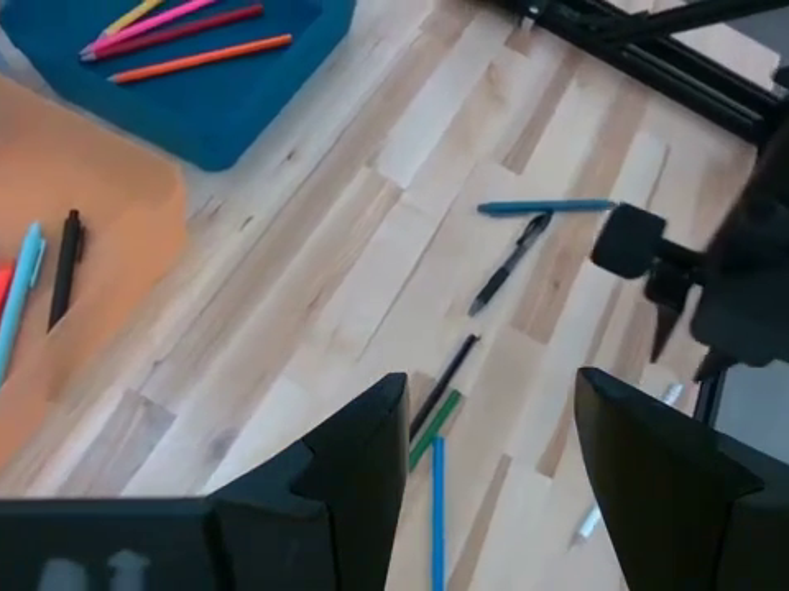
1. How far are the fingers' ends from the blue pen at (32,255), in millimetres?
414 millimetres
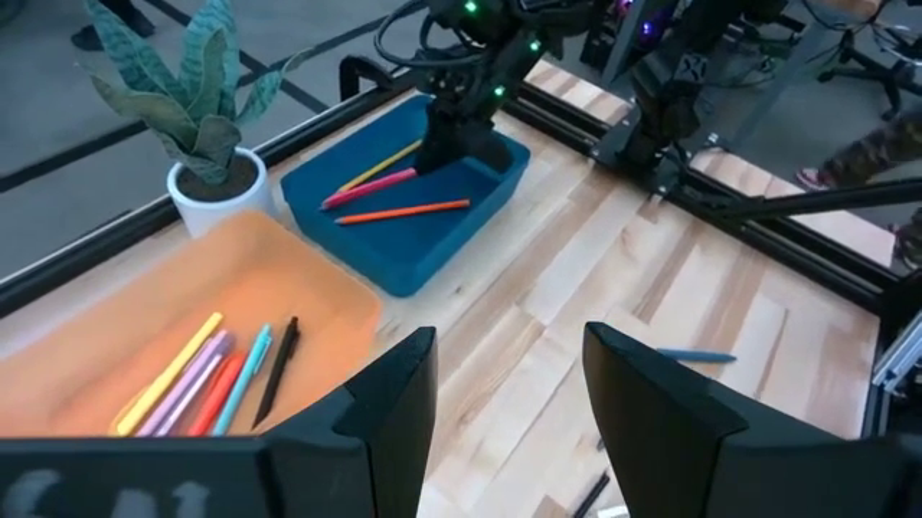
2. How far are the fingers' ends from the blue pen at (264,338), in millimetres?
398 millimetres
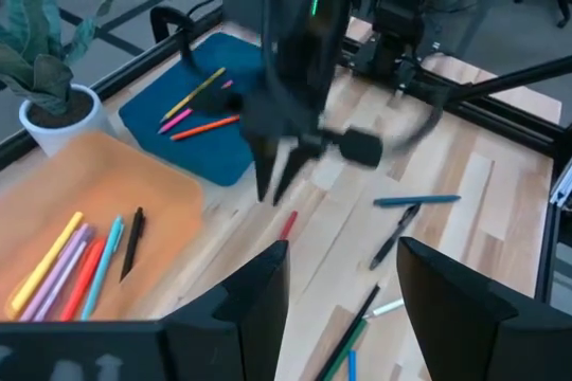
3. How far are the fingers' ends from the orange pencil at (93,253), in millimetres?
413 millimetres
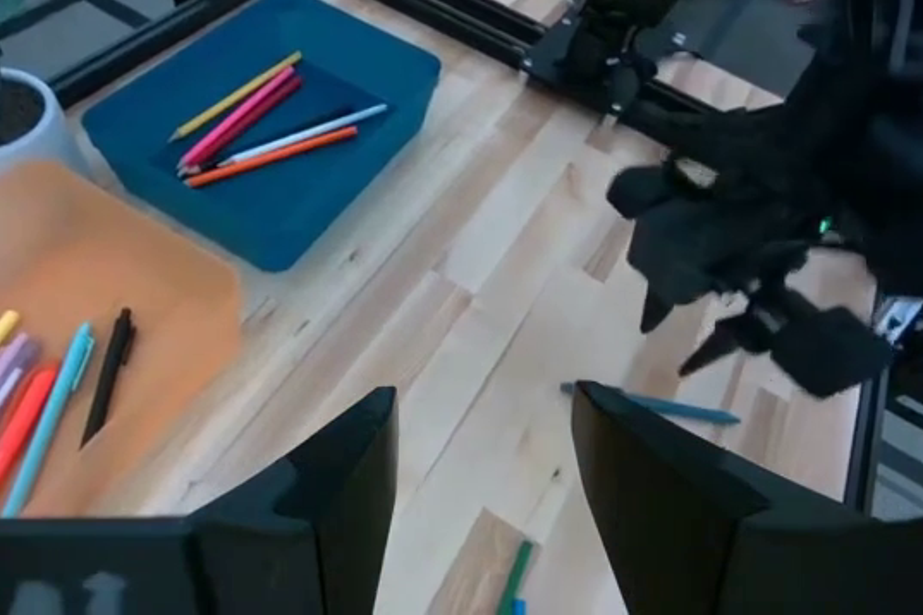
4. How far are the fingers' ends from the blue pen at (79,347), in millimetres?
368 millimetres
